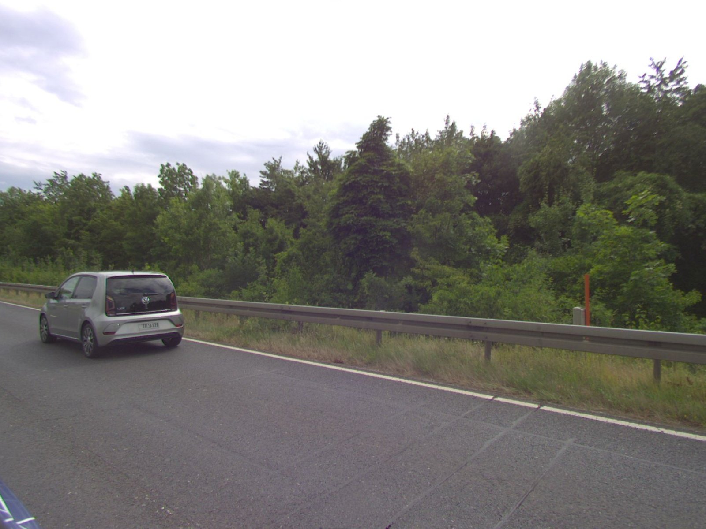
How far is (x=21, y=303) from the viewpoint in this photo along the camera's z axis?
61.8 feet

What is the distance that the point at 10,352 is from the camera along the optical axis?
7924 millimetres

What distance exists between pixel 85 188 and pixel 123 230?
11.0 m

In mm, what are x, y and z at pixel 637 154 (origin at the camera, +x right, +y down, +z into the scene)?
(14874, -5628, 23516)

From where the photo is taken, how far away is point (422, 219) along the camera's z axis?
1171cm

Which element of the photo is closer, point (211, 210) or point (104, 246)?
point (211, 210)

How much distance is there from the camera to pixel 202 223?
18.5 meters

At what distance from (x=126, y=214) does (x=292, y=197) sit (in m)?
15.2

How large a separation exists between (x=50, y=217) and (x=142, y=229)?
13.8 m

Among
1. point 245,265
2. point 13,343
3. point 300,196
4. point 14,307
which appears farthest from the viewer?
point 300,196

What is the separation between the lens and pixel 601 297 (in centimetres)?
1087

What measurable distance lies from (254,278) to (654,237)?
12054 mm

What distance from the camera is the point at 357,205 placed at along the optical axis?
12.3 metres

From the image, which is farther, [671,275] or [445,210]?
[445,210]

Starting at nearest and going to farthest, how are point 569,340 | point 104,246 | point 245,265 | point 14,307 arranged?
point 569,340
point 245,265
point 14,307
point 104,246

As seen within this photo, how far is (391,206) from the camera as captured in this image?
12212mm

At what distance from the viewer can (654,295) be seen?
9.57 meters

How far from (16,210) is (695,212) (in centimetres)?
6640

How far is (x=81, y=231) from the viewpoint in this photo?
131 feet

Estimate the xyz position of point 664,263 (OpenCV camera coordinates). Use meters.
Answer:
(7.85, -0.02, 11.37)

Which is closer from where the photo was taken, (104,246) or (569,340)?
(569,340)

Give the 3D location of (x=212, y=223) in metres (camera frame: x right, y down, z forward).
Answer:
(-5.71, -1.62, 17.64)

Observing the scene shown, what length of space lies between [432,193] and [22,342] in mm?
10971
